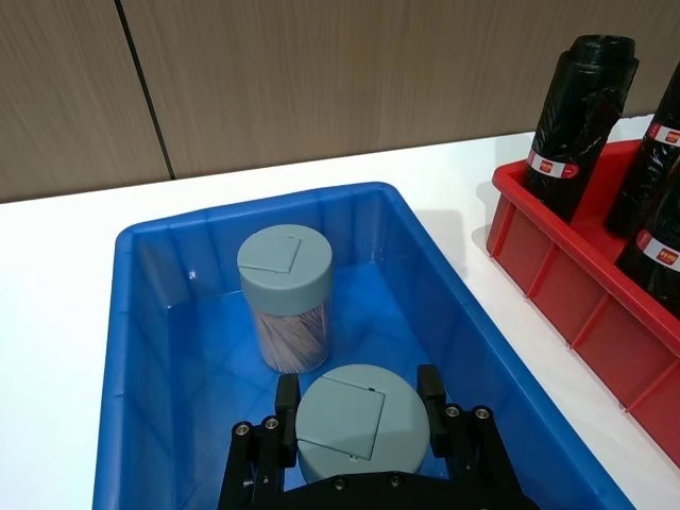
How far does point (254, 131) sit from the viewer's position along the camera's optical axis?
41.3 centimetres

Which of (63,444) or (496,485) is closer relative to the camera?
(496,485)

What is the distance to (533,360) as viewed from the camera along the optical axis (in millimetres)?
271

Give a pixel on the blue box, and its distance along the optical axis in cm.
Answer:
[255,207], 26.5 cm

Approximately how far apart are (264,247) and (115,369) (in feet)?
0.28

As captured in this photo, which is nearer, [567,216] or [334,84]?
[567,216]

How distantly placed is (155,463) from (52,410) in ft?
0.34

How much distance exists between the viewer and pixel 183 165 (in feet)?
1.36

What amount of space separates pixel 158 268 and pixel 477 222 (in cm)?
26.7

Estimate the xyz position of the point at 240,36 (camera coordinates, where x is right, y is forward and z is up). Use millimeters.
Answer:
(-86, 355, 181)

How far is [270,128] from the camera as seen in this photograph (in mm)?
415

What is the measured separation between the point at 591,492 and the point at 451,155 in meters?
0.37

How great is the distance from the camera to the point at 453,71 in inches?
17.03

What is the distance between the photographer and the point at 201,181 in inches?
16.43

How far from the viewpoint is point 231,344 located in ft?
0.87

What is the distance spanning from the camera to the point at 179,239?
0.840 feet

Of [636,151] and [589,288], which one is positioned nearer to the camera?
[589,288]

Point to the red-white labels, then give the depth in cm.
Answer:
(545,167), 27.0 cm

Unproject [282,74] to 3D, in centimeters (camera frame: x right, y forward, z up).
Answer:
(-5.5, 38.6, 16.1)
